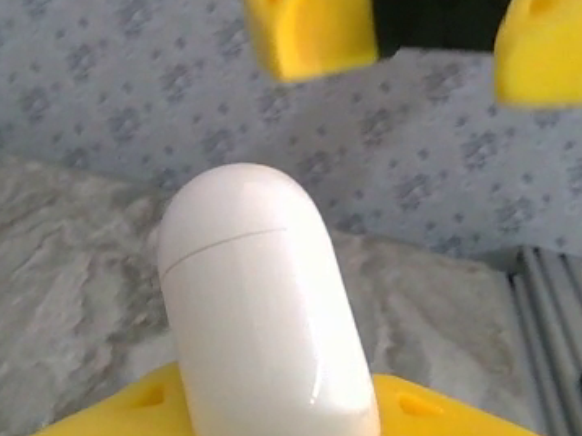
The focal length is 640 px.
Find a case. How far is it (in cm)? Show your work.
Location: (265, 345)
Opposite edges: (181, 371), (355, 324)
Apparent span = √((355 - 181)² + (371 - 324)²) = 180 px
Actual span ≈ 1.9 cm
Distance from the camera = focal length × actual span / apparent span = 640 × 1.9 / 180 = 6.8 cm
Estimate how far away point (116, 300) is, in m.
0.514
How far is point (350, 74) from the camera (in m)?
0.679
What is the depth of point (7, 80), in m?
0.771
